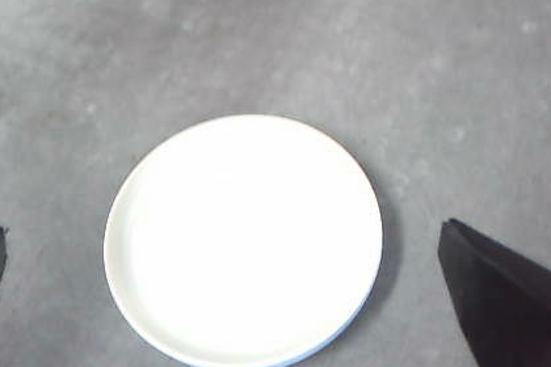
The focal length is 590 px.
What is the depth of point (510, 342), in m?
0.10
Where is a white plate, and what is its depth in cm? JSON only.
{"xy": [244, 236], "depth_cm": 45.7}
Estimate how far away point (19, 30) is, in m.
0.67
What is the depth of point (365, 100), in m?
0.52
